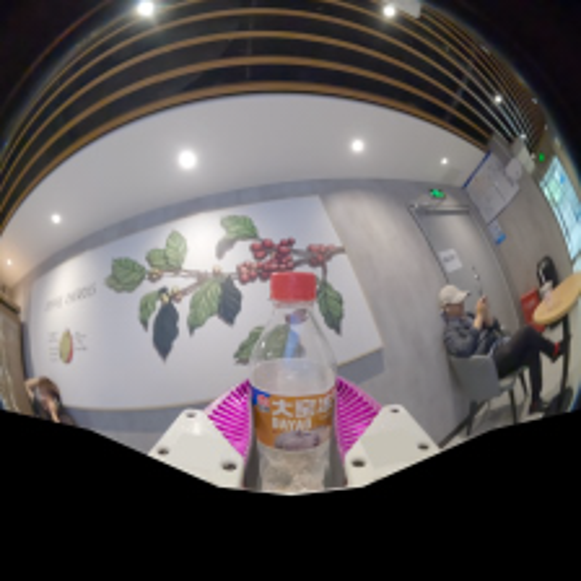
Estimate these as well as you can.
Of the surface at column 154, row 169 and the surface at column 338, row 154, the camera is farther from the surface at column 338, row 154.
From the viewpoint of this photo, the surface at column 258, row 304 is 1.31 metres away.
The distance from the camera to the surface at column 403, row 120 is 1.32 metres.
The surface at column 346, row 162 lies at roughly 1.73 metres from the camera.
